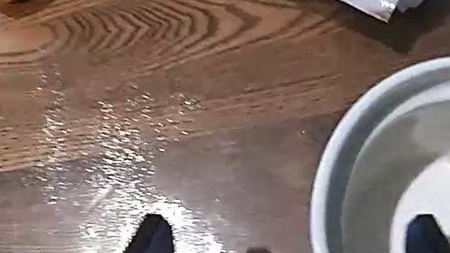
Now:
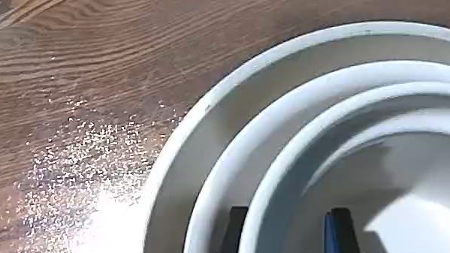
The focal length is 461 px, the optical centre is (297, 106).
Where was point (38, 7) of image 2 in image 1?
out of view
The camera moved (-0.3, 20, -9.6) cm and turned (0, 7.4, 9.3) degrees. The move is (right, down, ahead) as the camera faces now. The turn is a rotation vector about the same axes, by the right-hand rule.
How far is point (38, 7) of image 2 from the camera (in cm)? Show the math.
Match in image 1: out of view, so can't triangulate
Estimated depth ≈ 21.7 cm
